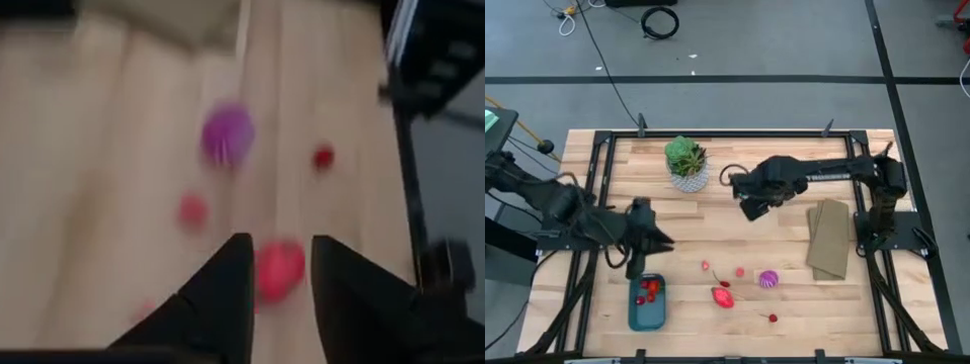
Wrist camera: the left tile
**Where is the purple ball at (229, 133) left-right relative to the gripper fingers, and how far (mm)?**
Best guess: 21 mm left.

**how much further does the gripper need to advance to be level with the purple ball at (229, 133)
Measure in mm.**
About 343 mm along the axis.

